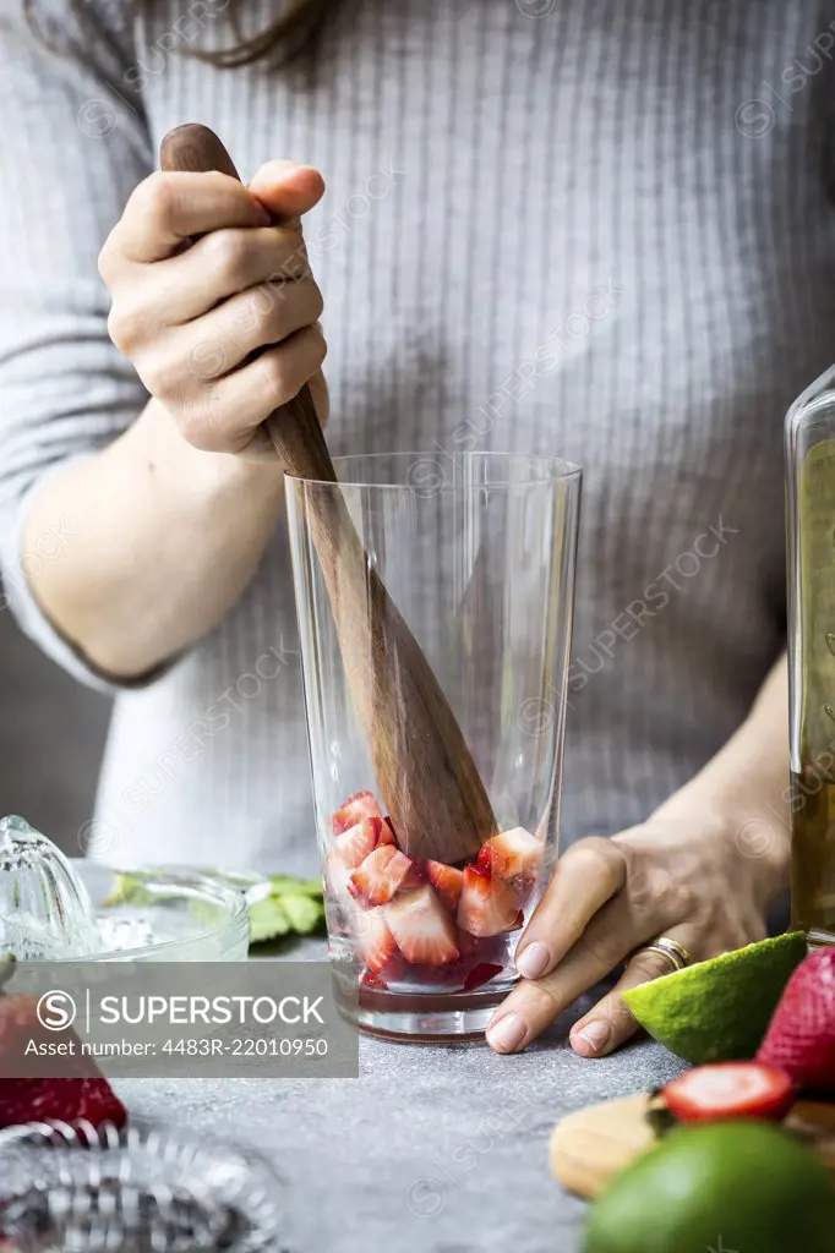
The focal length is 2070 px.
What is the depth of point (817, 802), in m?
0.669
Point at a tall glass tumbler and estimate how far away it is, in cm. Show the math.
Location: (497, 698)
Endpoints: (421, 1039), (457, 458)
Size in pixels = sqrt((457 - 421)^2 + (1039 - 458)^2) = 582 px
Real size: about 17.8 cm
Distance from the camera = focal length * real size / size in pixels = 2070 * 17.8 / 582 = 63.3 cm
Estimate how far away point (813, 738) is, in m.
0.668
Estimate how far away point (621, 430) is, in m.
0.895
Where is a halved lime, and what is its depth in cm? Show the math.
Location: (719, 1000)
Endpoints: (649, 1034), (805, 955)
Size in pixels = sqrt((805 - 649)^2 + (1034 - 955)^2) = 175 px
Real size: about 5.1 cm
Distance from the camera = focal length * real size / size in pixels = 2070 * 5.1 / 175 = 60.3 cm
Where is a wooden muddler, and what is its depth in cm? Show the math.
Location: (372, 627)
Endpoints: (187, 125), (458, 857)
Size in pixels = sqrt((458 - 187)^2 + (857 - 125)^2) = 781 px
Real size: about 23.6 cm
Distance from the camera = focal length * real size / size in pixels = 2070 * 23.6 / 781 = 62.6 cm
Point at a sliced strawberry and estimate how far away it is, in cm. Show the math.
Location: (730, 1093)
Endpoints: (664, 1095), (793, 1089)
Size in pixels = sqrt((793 - 664)^2 + (1095 - 1089)^2) = 129 px
Real size: about 3.5 cm
Distance from the camera = focal length * real size / size in pixels = 2070 * 3.5 / 129 = 56.2 cm
